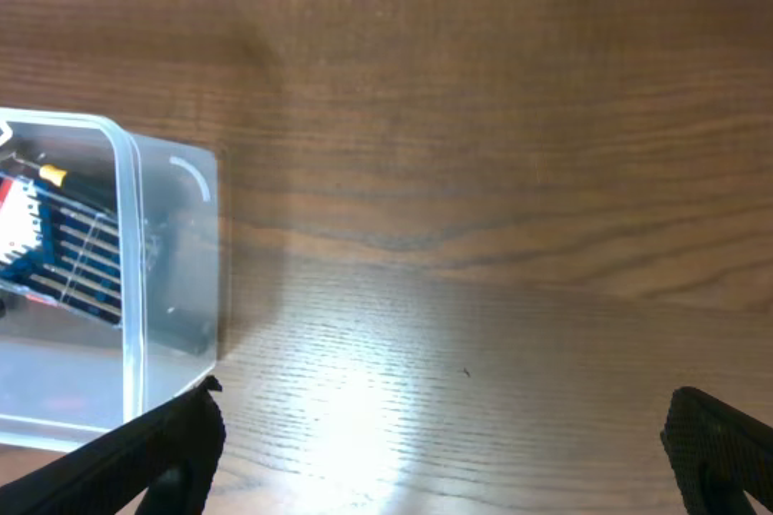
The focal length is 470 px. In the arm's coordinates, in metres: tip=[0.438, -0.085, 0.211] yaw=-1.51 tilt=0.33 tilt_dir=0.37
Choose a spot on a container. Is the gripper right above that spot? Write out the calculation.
Container: at (86, 366)
Spot straight below the gripper: (474, 269)
Gap right in the image ≈ -0.304 m
Gap up in the image ≈ -0.088 m
Image right, in the arm's axes = (cos(yaw), sin(yaw)) = (cos(-1.51), sin(-1.51)) = (0.061, -0.998)
Image up, in the arm's axes = (-sin(yaw), cos(yaw)) = (0.998, 0.061)
Move = gap right × image right + gap up × image up = -0.304 × (0.061, -0.998) + (-0.088) × (0.998, 0.061) = (-0.106, 0.298) m
Goal = tip + move = (0.438, -0.085) + (-0.106, 0.298) = (0.332, 0.213) m
Distance to move = √((-0.106)² + 0.298²) = 0.316 m
Lined up (within 0.02 m)? 0.316 ≥ 0.02, so no
